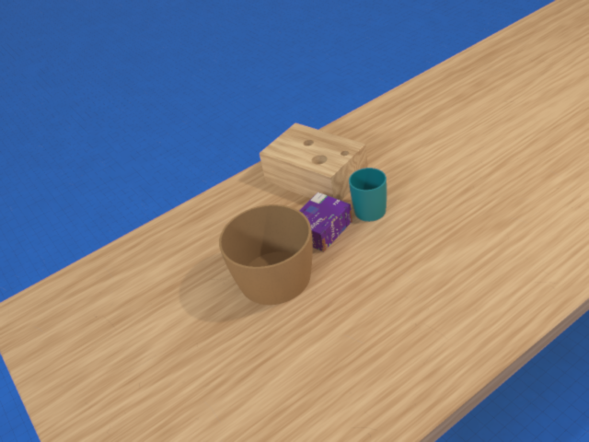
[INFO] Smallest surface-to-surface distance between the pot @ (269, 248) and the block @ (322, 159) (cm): 9.8 centimeters
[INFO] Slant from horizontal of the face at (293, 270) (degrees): 85 deg
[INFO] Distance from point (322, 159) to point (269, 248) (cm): 16.6 centimeters
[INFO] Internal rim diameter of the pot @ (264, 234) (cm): 11.0 centimeters
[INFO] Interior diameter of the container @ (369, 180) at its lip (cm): 4.8 centimeters
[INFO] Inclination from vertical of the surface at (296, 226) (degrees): 6 deg
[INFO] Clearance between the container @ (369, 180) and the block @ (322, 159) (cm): 2.5 centimeters
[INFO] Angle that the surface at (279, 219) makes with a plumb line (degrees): 6 deg
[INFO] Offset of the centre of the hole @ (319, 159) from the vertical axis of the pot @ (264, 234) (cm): 18.8 centimeters
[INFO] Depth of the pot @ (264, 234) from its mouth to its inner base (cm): 7.4 centimeters
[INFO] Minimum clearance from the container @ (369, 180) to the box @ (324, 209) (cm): 0.7 centimeters
